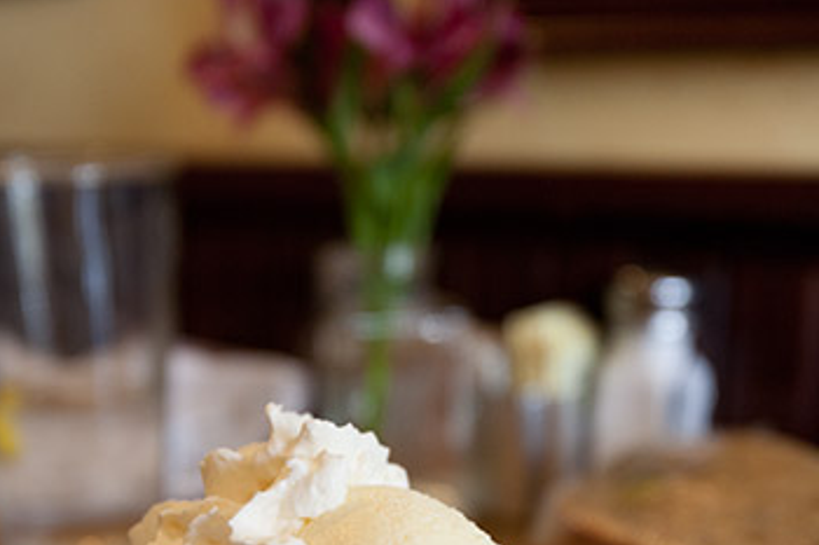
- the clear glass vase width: 65 mm.
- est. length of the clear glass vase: 108 mm.
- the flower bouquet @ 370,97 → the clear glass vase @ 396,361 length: 101 mm.
